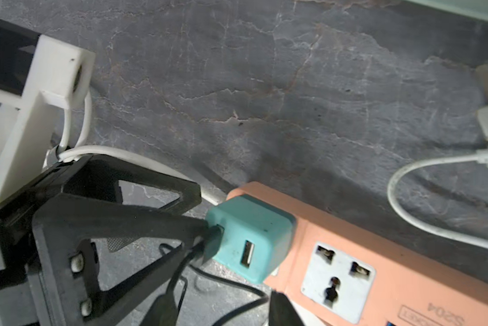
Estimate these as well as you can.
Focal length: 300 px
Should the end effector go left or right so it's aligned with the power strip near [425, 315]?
I'm going with right.
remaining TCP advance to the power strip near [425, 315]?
About 3.5 cm, forward only.
